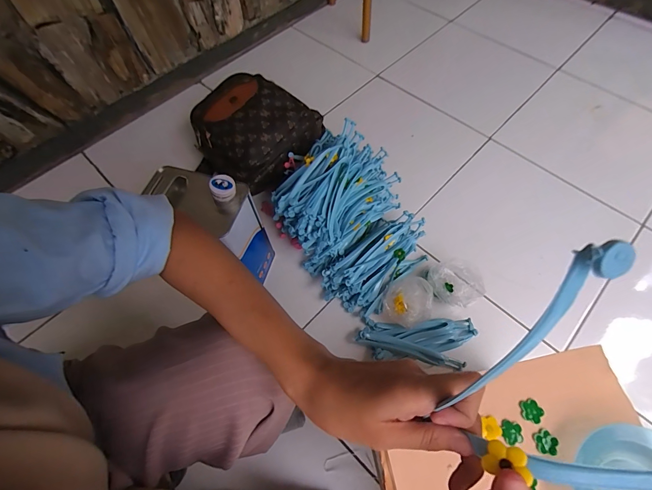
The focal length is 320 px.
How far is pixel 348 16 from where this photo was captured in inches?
45.13

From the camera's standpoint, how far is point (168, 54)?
858 mm

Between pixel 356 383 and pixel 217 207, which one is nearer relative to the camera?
pixel 356 383

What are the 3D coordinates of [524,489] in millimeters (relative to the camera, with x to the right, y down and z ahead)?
(102, 126, 163)

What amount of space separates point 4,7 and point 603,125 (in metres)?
1.513

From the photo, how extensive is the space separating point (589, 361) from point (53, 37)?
1091mm

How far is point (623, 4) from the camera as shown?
1.029 metres

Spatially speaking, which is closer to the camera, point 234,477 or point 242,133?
point 234,477

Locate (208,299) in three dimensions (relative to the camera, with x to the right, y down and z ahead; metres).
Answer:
(-0.098, 0.045, 0.263)

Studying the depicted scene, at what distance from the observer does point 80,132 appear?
798 millimetres

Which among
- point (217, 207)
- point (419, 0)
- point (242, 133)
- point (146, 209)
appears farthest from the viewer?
point (419, 0)

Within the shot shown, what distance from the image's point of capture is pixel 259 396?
256 millimetres

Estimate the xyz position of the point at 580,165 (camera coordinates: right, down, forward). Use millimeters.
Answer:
(836, -261, 1039)

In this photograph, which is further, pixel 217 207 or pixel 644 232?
pixel 644 232

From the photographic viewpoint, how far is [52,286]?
0.673 feet

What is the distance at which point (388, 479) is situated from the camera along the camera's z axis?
0.325m

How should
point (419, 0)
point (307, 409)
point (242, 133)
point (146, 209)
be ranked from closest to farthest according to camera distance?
1. point (307, 409)
2. point (146, 209)
3. point (242, 133)
4. point (419, 0)

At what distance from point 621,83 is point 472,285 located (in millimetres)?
958

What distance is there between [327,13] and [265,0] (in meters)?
0.274

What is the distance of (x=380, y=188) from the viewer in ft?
2.161

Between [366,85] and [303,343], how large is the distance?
2.942 ft

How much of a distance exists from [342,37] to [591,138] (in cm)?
90.2

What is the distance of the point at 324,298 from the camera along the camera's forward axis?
2.156 feet
